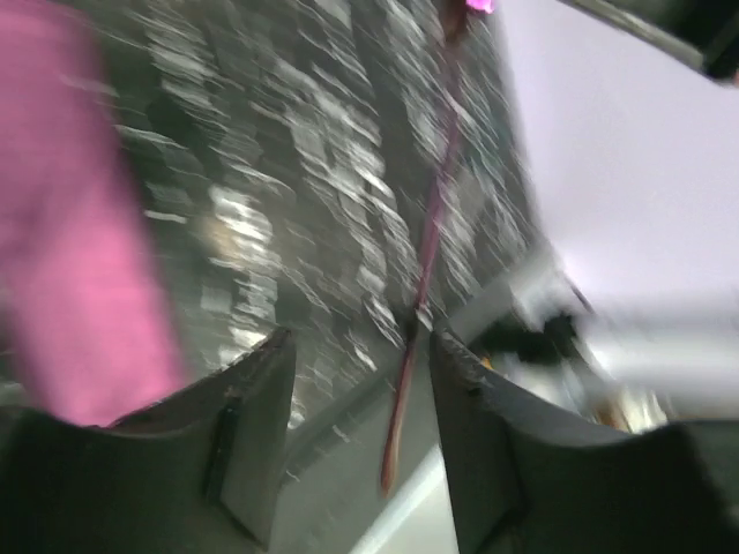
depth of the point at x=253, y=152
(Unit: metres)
The point at x=253, y=152 sits about 0.378 metres away.
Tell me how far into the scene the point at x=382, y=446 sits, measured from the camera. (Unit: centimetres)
It's 47.1 centimetres away.
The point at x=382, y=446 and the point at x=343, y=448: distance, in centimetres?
About 5.5 centimetres apart.
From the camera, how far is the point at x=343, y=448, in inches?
Roughly 17.1 inches from the viewpoint.
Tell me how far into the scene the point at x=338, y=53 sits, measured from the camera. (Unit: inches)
Maybe 17.9 inches.
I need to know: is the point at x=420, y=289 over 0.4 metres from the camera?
yes
